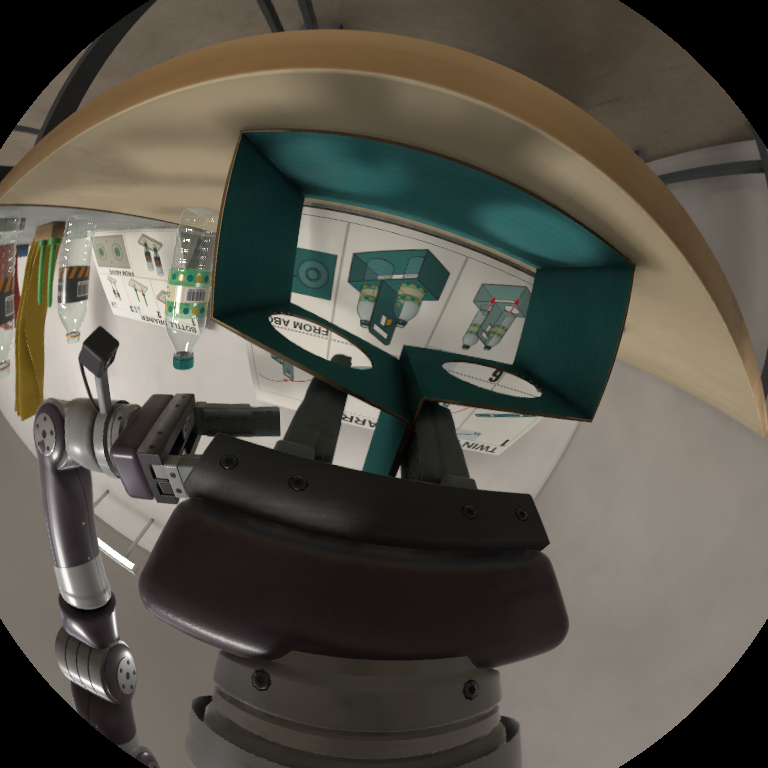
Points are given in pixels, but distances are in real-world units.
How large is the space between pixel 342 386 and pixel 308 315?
9.8cm

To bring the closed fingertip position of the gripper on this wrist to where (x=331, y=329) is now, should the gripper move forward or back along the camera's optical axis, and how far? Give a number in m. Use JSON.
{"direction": "forward", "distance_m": 0.029}

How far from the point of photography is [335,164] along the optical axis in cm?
10.0

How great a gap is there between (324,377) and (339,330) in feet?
0.303

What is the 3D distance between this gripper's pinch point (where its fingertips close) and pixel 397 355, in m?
0.146

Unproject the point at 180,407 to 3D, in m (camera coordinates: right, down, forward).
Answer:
(-0.172, 0.020, 0.184)

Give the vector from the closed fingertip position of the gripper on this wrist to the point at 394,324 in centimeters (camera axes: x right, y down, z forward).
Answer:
(1.3, -6.0, 11.0)

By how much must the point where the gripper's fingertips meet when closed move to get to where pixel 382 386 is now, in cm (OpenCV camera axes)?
(0.2, 0.0, -2.3)

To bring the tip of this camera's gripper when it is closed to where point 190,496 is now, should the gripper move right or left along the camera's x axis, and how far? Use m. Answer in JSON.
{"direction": "left", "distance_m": 0.042}

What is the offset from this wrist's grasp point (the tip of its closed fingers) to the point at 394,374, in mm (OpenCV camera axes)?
(9, -7, 8)

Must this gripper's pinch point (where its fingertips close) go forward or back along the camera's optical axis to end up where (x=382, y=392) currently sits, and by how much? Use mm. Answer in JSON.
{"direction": "back", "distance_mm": 31}

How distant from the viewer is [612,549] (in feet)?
1.508

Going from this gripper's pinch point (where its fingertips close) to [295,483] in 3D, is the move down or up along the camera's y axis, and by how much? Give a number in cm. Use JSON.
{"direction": "down", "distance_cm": 2.2}

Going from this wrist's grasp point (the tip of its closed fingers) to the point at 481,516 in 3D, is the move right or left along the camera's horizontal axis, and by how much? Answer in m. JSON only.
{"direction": "right", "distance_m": 0.028}

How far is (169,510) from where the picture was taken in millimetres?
920

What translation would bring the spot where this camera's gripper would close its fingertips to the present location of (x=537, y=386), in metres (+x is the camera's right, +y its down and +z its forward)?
(0.103, 0.000, 0.004)

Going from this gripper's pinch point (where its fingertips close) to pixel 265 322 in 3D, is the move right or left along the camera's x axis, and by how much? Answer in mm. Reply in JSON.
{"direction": "left", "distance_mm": 55}

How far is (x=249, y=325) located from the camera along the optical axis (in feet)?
0.356

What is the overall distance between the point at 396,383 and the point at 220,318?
0.310 feet

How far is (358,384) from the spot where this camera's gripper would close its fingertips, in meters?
0.038
